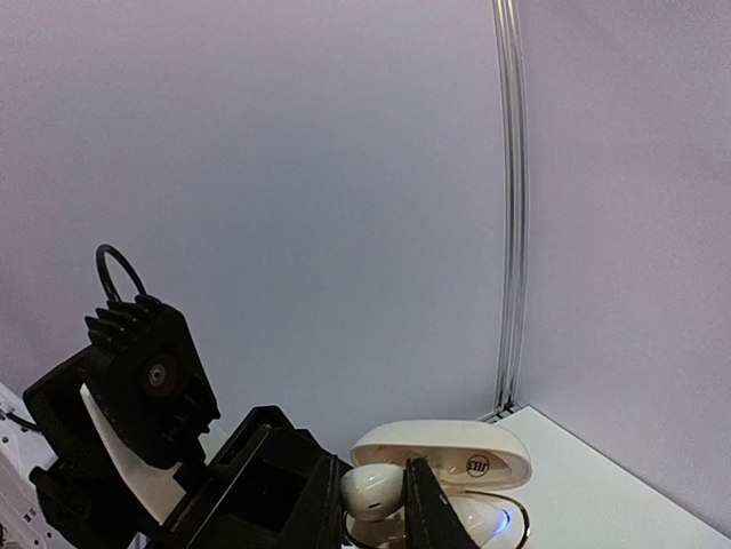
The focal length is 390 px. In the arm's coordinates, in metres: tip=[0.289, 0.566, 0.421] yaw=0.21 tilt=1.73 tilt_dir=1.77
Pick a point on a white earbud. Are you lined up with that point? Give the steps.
White earbud: pixel (371, 488)
Going straight down, the gripper lands at: (371, 474)
Gap right in the picture ≈ 0.000 m
Gap up in the picture ≈ -0.007 m
Picture right, in the arm's axes = (cos(yaw), sin(yaw)) = (cos(0.21), sin(0.21)) = (0.978, 0.208)
Picture up, in the arm's axes = (-sin(yaw), cos(yaw)) = (-0.208, 0.978)
Move = gap right × picture right + gap up × picture up = 0.000 × (0.978, 0.208) + (-0.007) × (-0.208, 0.978) = (0.001, -0.007) m
Goal = tip + move = (0.289, 0.566) + (0.001, -0.007) = (0.290, 0.559) m
Distance to move = √(0.001² + (-0.007)²) = 0.007 m
Lined up (within 0.02 m)? 0.007 < 0.02, so yes
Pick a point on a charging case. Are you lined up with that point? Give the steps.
Charging case: pixel (475, 458)
Going straight down, the gripper lands at: (371, 474)
Gap right in the picture ≈ 0.031 m
Gap up in the picture ≈ 0.010 m
Picture right, in the arm's axes = (cos(yaw), sin(yaw)) = (cos(0.21), sin(0.21)) = (0.978, 0.208)
Picture up, in the arm's axes = (-sin(yaw), cos(yaw)) = (-0.208, 0.978)
Move = gap right × picture right + gap up × picture up = 0.031 × (0.978, 0.208) + 0.010 × (-0.208, 0.978) = (0.028, 0.016) m
Goal = tip + move = (0.289, 0.566) + (0.028, 0.016) = (0.317, 0.582) m
Distance to move = √(0.028² + 0.016²) = 0.032 m
Lined up (within 0.02 m)? 0.032 ≥ 0.02, so no
